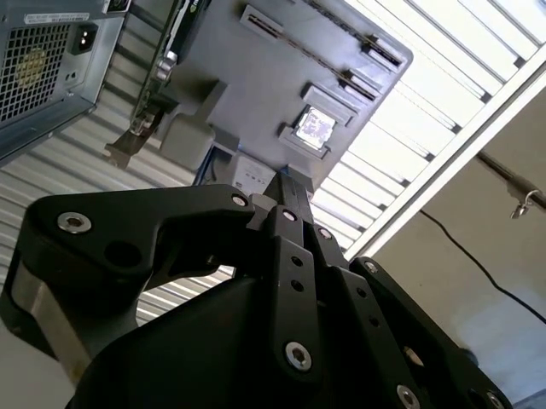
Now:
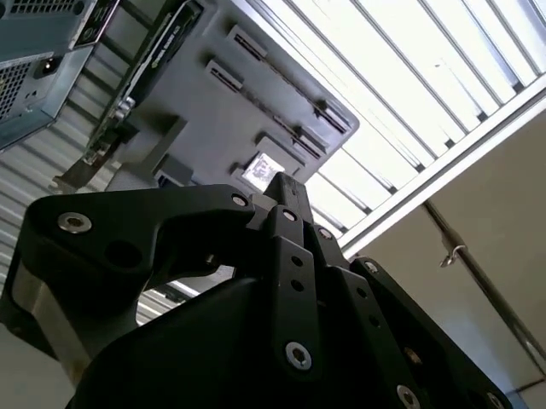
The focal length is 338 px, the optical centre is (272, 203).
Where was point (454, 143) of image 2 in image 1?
[524, 61]
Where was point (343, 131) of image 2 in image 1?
[396, 65]
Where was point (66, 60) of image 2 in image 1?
[100, 36]
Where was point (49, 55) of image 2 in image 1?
[85, 18]
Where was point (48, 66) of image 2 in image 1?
[83, 41]
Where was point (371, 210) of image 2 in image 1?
[433, 157]
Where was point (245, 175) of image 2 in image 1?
[294, 134]
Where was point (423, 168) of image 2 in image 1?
[489, 97]
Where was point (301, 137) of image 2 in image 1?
[352, 78]
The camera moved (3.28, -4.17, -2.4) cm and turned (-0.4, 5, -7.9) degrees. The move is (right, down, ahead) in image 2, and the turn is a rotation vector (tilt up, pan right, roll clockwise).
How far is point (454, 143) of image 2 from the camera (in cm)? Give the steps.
Match in image 1: (524, 61)
Lens distortion: small
With the camera's turn undone = (524, 61) rotated by (0.4, -5, 7.9) degrees = (497, 99)
Disparity in y = 99 − 143 = -44 px
Pixels from centre = 99 − 203 = -104 px
Depth = (focal length × move down − pixels from centre × move ahead) ÷ disparity = (338 × (-4.17) − (-104) × (-2.4)) ÷ (-44) = (-1409.46 − 249.6) ÷ (-44) = -1659.06 ÷ (-44) = 37.7 cm
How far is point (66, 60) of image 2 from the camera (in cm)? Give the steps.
Match in image 1: (100, 36)
Lens distortion: small
With the camera's turn undone = (100, 36) rotated by (0.4, -5, 7.9) degrees = (87, 0)
Disparity in y = 0 − 60 = -60 px
Pixels from centre = 0 − 203 = -203 px
Depth = (focal length × move down − pixels from centre × move ahead) ÷ disparity = (338 × (-4.17) − (-203) × (-2.4)) ÷ (-60) = (-1409.46 − 487.2) ÷ (-60) = -1896.66 ÷ (-60) = 31.6 cm
